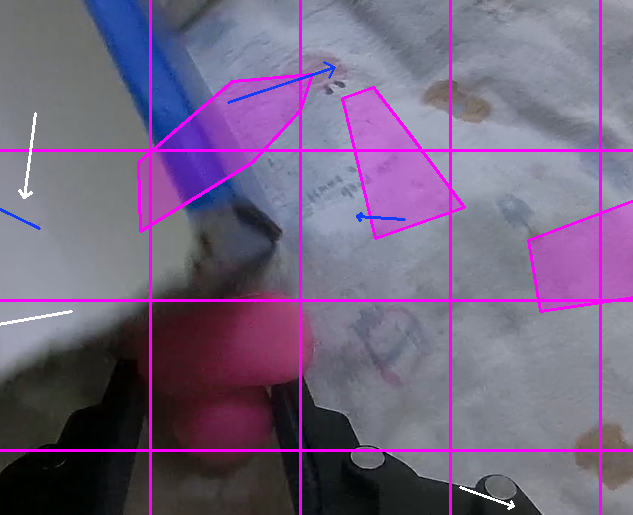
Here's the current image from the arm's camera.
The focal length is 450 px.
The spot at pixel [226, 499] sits 4.9 in from the camera.
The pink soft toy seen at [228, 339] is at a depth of 3.8 in.
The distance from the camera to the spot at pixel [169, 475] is 5.1 in.
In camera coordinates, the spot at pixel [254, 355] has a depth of 3.8 in.
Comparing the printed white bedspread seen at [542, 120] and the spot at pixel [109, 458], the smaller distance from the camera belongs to the spot at pixel [109, 458].
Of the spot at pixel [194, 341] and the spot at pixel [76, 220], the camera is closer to the spot at pixel [194, 341].
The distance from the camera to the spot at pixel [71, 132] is 5.9 in.
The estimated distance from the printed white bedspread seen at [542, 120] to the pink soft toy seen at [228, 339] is 5.3 in.
